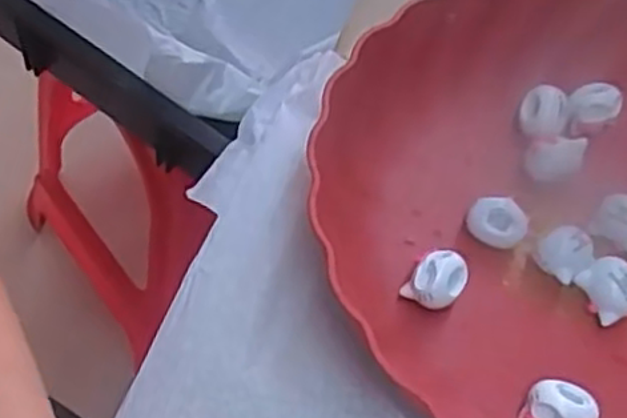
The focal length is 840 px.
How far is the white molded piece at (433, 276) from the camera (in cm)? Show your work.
Endpoints: (456, 252), (420, 305)
Real size ≈ 2.7 cm
Size in pixels = √((456 - 420)² + (305 - 252)²) = 64 px
Distance from the camera = focal length · real size / size in pixels = 840 · 2.7 / 64 = 35.4 cm
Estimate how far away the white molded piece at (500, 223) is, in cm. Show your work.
Endpoints: (465, 223), (528, 223)
Real size ≈ 2.8 cm
Size in pixels = 528 - 465 = 63 px
Distance from the camera = focal length · real size / size in pixels = 840 · 2.8 / 63 = 37.3 cm
